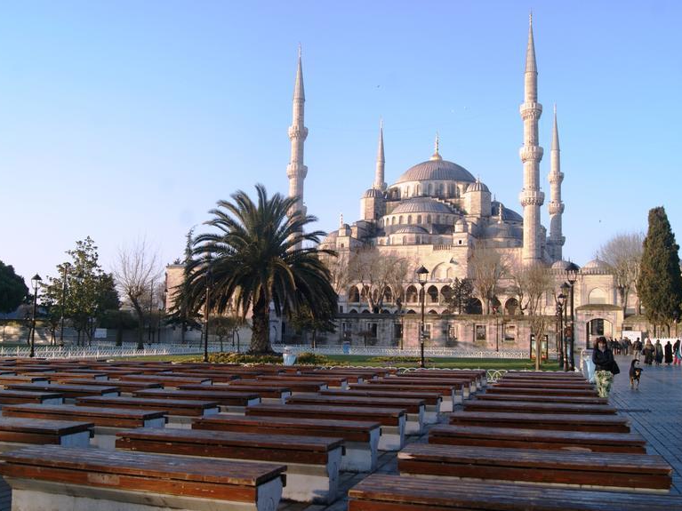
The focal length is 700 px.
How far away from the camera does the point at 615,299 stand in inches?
2396

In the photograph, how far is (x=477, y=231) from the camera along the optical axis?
8057cm

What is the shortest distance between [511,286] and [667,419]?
173 ft

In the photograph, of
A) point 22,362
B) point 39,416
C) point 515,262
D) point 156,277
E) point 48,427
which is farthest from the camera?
point 515,262

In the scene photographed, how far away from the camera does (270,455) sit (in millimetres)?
4732

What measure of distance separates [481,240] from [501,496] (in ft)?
232

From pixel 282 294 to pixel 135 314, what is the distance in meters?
33.9

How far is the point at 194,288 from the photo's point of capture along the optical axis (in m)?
23.6

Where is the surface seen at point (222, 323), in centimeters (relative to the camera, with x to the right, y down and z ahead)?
(-704, 408, 4170)

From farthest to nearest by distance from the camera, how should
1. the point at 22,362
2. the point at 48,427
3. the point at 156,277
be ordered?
1. the point at 156,277
2. the point at 22,362
3. the point at 48,427

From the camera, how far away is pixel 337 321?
56.8 m

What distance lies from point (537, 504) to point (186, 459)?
2098 millimetres

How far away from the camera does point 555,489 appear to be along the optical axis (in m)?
3.66

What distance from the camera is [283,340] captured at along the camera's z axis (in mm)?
57862

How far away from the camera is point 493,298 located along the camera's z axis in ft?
191

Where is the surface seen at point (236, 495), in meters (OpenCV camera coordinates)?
(-0.54, 1.24, 3.61)

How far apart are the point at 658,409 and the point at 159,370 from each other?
9078 mm

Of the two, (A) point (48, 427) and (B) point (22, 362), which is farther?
(B) point (22, 362)

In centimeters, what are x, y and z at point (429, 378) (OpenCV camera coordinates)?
(147, 203, 1173)

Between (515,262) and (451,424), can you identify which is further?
(515,262)

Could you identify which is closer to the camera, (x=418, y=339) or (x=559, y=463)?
(x=559, y=463)

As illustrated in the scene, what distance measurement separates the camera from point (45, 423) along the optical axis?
5437 mm

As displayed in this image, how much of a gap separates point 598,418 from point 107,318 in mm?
45919
